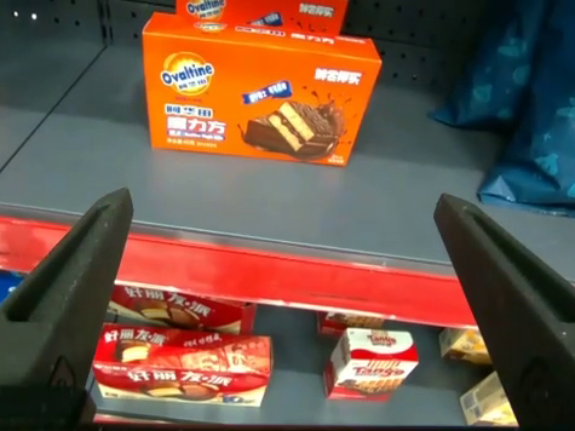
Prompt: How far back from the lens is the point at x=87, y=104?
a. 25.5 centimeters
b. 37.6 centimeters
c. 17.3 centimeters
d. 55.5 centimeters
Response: b

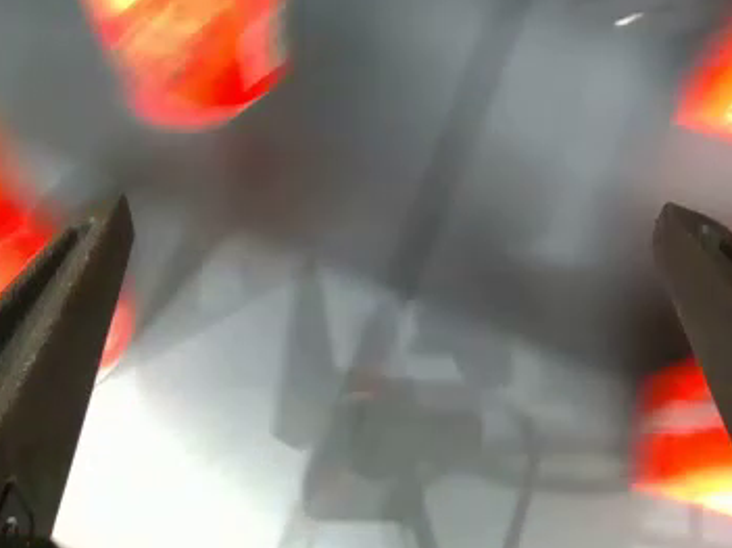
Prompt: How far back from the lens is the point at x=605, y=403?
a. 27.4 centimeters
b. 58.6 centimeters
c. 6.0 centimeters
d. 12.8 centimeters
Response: a

